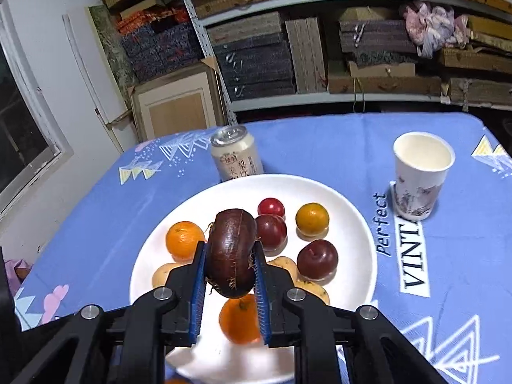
Q1. how far away is the white plate at 220,363 from the camera in this shot
Tell me briefly.
A1. About 169mm.

Q2. Let's figure out how wide the can at 233,149 is. Tell me briefly.
A2. Around 60mm, I'd say.

Q3. Distance of the can at 233,149 from the lens? Answer in a sentence.
A3. I'd estimate 315mm.

Q4. Estimate how far from the lens the yellow fruit at 312,216 is. Tell me briefly.
A4. Roughly 238mm from the viewpoint.

Q5. Compute the norm of the vector from the yellow fruit at 312,216 to the paper cup at 425,158. Answer in a sentence.
A5. It's about 151mm.

